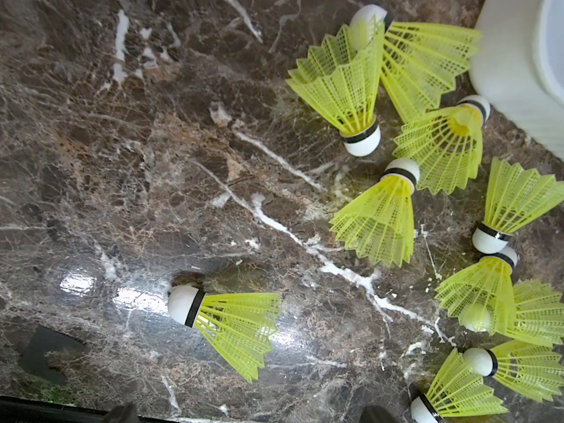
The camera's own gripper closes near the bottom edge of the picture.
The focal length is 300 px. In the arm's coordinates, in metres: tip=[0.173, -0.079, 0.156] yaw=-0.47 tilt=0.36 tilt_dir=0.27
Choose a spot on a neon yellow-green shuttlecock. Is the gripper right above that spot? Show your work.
Neon yellow-green shuttlecock: at (523, 365)
Where the gripper would land: (196, 272)
Offset right in the image ≈ 0.325 m
Offset up in the image ≈ -0.112 m
Image right, in the arm's axes = (cos(yaw), sin(yaw)) = (cos(-0.47), sin(-0.47)) = (0.892, -0.453)
Image up, in the arm's axes = (-sin(yaw), cos(yaw)) = (0.453, 0.892)
Move = offset right × image right + offset up × image up = 0.325 × (0.892, -0.453) + (-0.112) × (0.453, 0.892) = (0.239, -0.247) m
Target = tip + move = (0.173, -0.079) + (0.239, -0.247) = (0.412, -0.326) m
Length of the move = √(0.239² + (-0.247)²) = 0.344 m
Lined up (within 0.02 m)? 0.344 ≥ 0.02, so no
